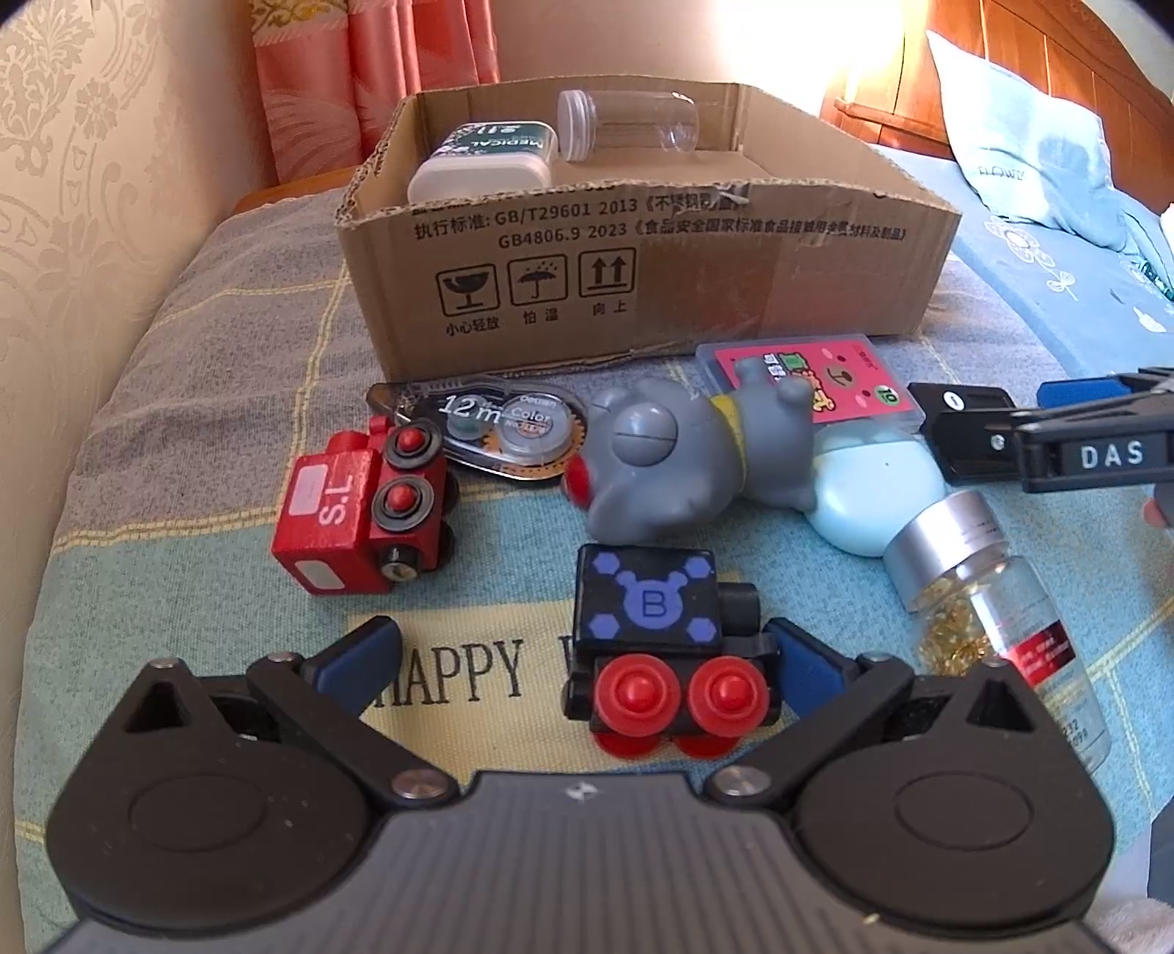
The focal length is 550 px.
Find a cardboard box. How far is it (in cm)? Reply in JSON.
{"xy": [784, 227], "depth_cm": 17.4}
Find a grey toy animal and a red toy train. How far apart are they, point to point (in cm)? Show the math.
Grey toy animal: pixel (666, 459), depth ≈ 13.7 cm
Red toy train: pixel (360, 525), depth ≈ 14.3 cm
Difference across the image ≈ 8.4 cm
Depth difference = 14.3 − 13.7 = 0.6 cm
Straight-line distance = √(difference across the image² + depth difference²) = √(8.4² + 0.6²) = 8.4 cm
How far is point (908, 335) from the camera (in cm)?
24.3
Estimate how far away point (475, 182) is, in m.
0.210
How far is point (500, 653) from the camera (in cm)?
14.9
